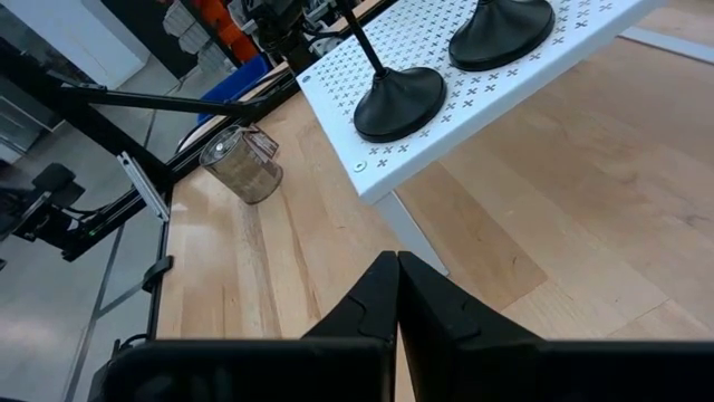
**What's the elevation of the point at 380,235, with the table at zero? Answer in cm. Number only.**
0.0

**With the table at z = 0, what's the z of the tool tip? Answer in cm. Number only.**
19.3

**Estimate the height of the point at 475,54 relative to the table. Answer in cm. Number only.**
14.5

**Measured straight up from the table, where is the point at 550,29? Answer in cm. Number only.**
13.8

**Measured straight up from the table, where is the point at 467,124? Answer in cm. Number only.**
13.3

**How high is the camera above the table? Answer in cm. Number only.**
28.1

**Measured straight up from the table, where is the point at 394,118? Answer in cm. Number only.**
14.7

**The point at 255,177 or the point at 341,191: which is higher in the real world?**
point at 255,177

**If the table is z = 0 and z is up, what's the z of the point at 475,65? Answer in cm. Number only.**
14.0

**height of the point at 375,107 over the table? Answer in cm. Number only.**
15.2

